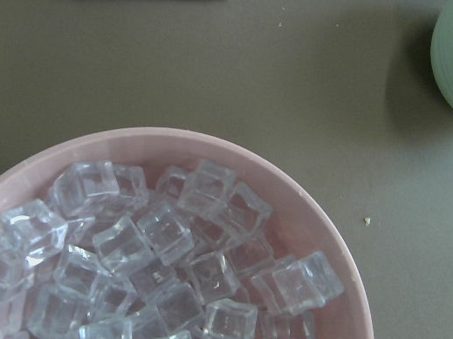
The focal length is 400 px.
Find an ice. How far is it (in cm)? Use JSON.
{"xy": [32, 228], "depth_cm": 18.9}
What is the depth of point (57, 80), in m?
0.270
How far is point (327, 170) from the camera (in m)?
0.298
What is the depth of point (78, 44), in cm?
27.5
